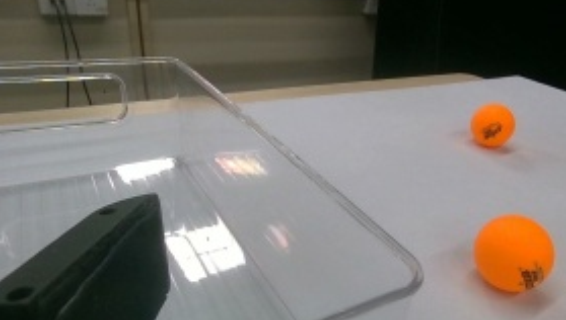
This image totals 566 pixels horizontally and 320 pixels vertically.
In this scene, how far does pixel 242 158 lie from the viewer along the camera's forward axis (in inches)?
8.83

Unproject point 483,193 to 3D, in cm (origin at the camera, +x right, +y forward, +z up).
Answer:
(15.3, 32.1, -2.5)

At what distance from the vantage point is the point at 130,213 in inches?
3.10

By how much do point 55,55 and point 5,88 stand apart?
125.6 centimetres

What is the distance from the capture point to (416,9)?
1.425 meters

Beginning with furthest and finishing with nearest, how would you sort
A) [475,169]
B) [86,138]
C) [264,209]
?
1. [475,169]
2. [86,138]
3. [264,209]

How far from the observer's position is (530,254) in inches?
7.95

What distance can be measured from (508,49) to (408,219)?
1.030 metres

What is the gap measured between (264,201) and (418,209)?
13.6cm

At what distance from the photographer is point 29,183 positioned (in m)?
0.306

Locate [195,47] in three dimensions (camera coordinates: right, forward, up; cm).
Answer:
(-29.5, 157.6, 38.6)

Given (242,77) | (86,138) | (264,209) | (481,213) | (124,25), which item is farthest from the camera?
(242,77)

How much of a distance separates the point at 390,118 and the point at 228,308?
0.307 meters

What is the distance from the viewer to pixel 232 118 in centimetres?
22.7

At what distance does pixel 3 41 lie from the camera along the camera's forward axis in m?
1.327

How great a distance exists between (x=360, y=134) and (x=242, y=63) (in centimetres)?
131.3

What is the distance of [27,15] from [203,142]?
1.300 metres

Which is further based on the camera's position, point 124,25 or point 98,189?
point 124,25

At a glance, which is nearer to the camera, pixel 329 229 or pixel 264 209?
pixel 329 229

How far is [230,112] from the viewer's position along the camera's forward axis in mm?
229

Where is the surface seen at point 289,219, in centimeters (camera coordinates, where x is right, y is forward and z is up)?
(0.3, 18.5, -2.5)

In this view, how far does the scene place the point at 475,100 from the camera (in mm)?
536

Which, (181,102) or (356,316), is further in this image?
(181,102)
